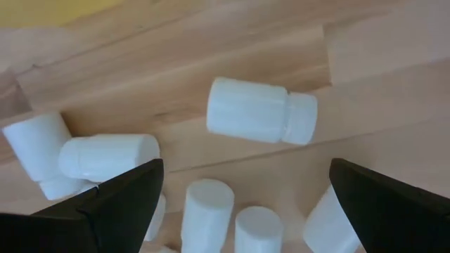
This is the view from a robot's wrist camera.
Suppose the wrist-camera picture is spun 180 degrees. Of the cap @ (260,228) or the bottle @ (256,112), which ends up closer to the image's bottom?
the bottle
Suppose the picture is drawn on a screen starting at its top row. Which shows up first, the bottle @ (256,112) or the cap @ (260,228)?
the bottle
